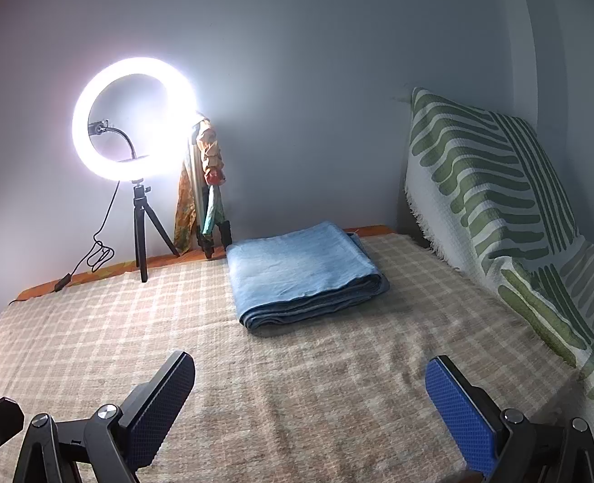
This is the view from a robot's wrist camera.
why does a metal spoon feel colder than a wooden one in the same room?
metal conducts heat away from your hand faster than wood does.
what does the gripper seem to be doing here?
it looks like it's working with the folded blue cloth, maybe having just folded it or about to pick it up.
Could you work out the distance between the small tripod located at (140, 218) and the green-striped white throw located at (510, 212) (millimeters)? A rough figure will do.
809
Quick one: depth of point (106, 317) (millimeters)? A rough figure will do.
416
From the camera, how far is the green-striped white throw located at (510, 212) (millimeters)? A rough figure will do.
481
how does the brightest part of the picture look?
it's blown out to plain white on the left, with a hazy glow spilling onto the wall.
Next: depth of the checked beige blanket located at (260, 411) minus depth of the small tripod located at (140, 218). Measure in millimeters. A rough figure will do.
-288
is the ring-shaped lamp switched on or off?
switched on
